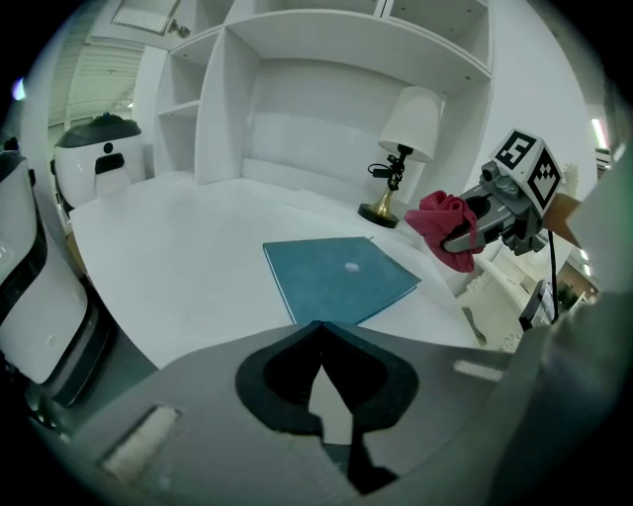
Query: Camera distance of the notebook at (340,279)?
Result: 18.3 cm
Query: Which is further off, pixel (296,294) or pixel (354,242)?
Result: pixel (354,242)
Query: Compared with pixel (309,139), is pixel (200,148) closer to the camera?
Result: yes
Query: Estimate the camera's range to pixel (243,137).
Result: 46.8 cm
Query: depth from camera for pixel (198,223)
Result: 21.0 cm
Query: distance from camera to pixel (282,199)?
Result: 41.6 cm
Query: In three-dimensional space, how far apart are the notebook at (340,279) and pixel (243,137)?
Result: 64.1 cm
